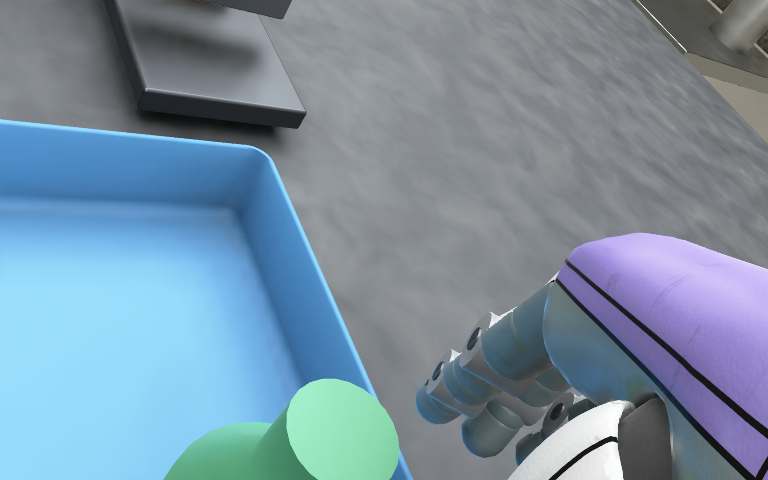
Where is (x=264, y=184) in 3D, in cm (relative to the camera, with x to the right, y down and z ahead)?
(-5.5, -2.5, 33.0)

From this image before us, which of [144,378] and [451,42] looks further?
[451,42]

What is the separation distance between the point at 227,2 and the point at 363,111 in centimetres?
12.3

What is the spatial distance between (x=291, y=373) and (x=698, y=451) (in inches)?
9.71

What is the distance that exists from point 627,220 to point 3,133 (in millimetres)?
464

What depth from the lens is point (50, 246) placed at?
0.291 meters

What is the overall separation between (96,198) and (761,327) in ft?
0.948

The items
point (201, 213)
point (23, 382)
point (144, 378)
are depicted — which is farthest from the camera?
point (201, 213)

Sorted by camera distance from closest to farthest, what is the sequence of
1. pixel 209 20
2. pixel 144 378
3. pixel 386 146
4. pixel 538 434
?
1. pixel 538 434
2. pixel 144 378
3. pixel 209 20
4. pixel 386 146

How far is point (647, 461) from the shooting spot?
82 millimetres

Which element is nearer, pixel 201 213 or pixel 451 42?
pixel 201 213

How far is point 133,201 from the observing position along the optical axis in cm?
32.3

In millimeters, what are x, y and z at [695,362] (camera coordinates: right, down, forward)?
(35, 14, 81)

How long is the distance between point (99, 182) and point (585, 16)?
0.774 m

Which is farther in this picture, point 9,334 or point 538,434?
point 9,334

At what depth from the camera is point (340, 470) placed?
121 millimetres

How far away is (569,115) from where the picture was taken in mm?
675

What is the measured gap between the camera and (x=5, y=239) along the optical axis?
0.282 metres

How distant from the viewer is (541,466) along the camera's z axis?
0.295 ft

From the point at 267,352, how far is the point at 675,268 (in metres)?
0.229

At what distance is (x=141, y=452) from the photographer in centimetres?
25.2

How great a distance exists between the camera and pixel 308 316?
29.9 centimetres

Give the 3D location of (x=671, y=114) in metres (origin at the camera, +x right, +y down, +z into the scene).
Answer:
(0.330, -0.144, 0.831)
